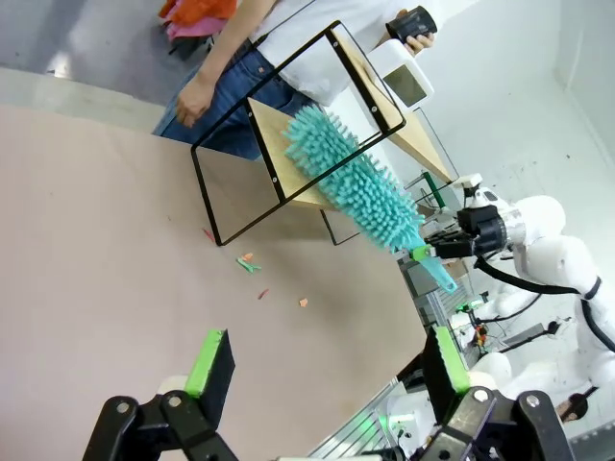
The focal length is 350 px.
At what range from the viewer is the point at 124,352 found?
0.365m

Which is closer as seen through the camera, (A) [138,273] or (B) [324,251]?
(A) [138,273]

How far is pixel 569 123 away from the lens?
2720mm

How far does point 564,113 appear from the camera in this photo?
2.751 metres

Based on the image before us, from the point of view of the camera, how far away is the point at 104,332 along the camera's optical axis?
356 millimetres

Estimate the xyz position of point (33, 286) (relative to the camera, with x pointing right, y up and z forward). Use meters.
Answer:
(-0.310, -0.058, 0.304)

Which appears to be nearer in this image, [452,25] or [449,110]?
[452,25]

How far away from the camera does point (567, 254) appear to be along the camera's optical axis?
0.483m

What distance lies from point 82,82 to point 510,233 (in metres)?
1.839

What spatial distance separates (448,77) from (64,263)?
3.033 m

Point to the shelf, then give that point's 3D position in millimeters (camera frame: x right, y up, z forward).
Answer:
(271, 144), at (-57, 144, 535)

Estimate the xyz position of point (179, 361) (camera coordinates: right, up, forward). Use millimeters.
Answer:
(-170, -167, 421)

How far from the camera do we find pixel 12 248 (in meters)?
0.296

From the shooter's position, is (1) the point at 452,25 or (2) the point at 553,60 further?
(2) the point at 553,60

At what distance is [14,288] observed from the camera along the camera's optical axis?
0.283 m

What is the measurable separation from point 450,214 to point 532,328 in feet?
3.394

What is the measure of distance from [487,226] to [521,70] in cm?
319.6

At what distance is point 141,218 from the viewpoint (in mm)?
474
